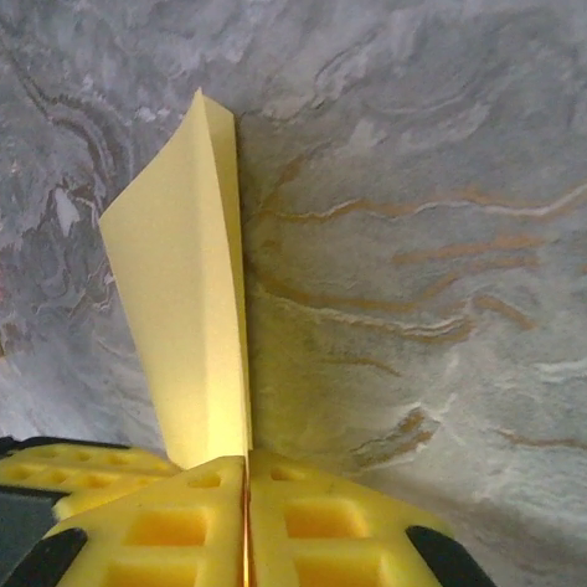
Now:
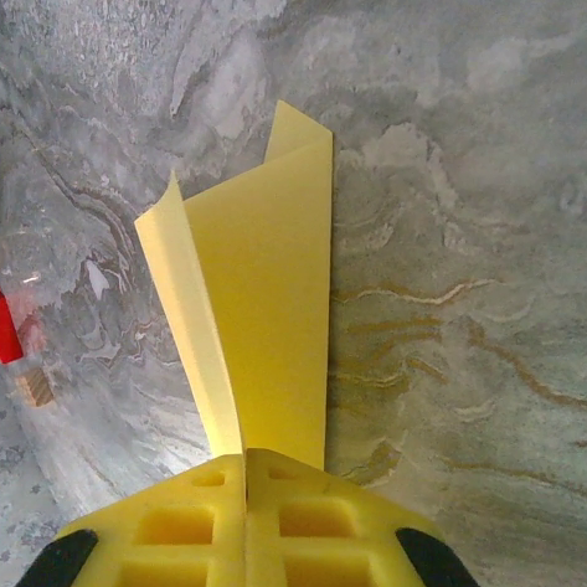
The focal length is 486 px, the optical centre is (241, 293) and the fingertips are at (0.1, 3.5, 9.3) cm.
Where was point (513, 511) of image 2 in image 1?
out of view
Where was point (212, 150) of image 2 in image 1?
[235, 23]
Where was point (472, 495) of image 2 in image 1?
[538, 481]
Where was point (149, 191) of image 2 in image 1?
[142, 91]
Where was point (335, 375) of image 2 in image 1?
[362, 320]
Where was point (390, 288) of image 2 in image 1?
[467, 197]
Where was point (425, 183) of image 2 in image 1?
[558, 32]
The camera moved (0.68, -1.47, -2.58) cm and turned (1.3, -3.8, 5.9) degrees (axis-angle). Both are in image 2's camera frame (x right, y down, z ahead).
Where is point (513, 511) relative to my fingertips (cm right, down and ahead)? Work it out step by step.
In image 1: out of view, so can't triangulate
Estimated depth ≈ 8.8 cm
Right of the camera = (x - centre x) · depth / focal length = (513 - 241) · 8.8 / 486 = 4.9 cm
Down from the camera = (y - centre y) · depth / focal length = (511 - 293) · 8.8 / 486 = 3.9 cm
From the fingertips = (right, down, depth) - fingertips = (4.9, 3.9, 8.8) - (0.1, 3.5, 9.3) = (4.8, 0.4, -0.5) cm
If I closed now, would that point be between the fingertips? maybe
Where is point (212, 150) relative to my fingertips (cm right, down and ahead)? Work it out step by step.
In image 1: (235, 23)
Lens distortion: small
Without the rotation = (235, 23) rotated by (-1.3, 3.8, -5.9) degrees = (240, 38)
Parallax in y = 38 - 150 = -112 px
Pixels from centre = 38 - 293 = -255 px
Depth = (focal length · move down - pixels from centre · move ahead) / parallax = (486 · (-1.47) - (-255) · (-2.58)) / (-112) = (-714.42 - 657.9) / (-112) = -1372.32 / (-112) = 12.3 cm
Right of the camera = (x - centre x) · depth / focal length = (212 - 241) · 12.3 / 486 = -0.7 cm
Down from the camera = (y - centre y) · depth / focal length = (150 - 293) · 12.3 / 486 = -3.6 cm
From the fingertips = (right, down, depth) - fingertips = (-0.7, -3.6, 12.3) - (0.1, 3.5, 9.3) = (-0.8, -7.1, 3.0) cm
If I closed now, would that point be between the fingertips? no
